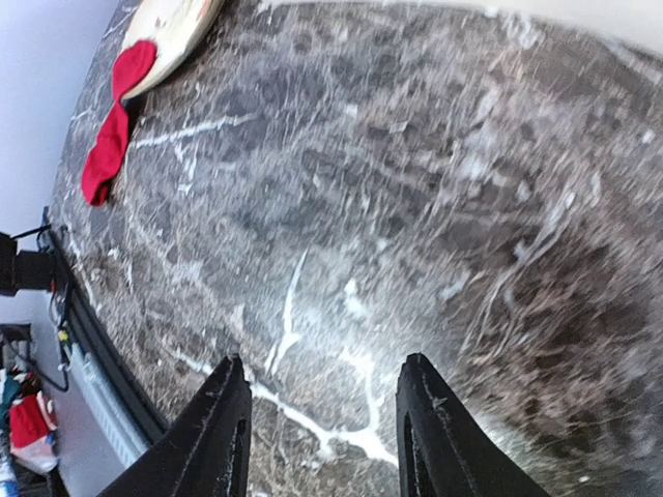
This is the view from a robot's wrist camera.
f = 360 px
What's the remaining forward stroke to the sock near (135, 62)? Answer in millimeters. About 307 millimeters along the axis.
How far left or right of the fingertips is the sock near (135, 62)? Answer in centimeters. 20.1 centimeters to the left or so.
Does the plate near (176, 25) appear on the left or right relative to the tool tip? Pretty sure it's left.
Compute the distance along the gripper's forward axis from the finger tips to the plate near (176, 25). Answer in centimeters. 30.2 centimeters ahead.
